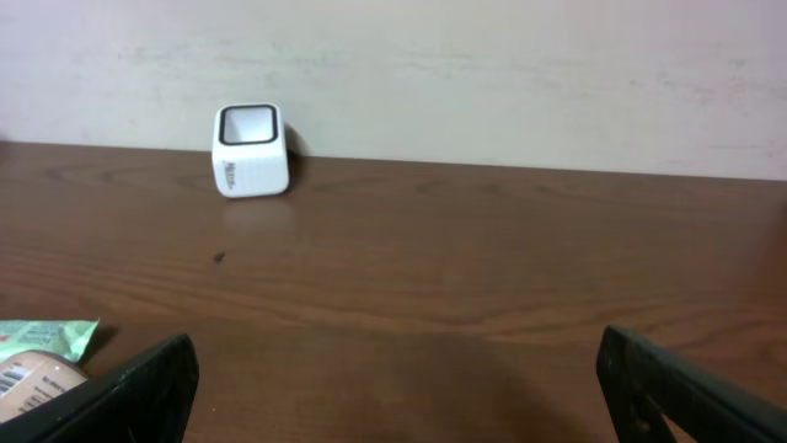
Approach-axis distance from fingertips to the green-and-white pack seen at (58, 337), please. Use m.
~0.144 meters

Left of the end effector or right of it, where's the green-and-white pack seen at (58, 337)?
left

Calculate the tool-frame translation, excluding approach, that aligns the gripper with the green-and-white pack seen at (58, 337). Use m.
left: 0.233 meters / down: 0.119 meters

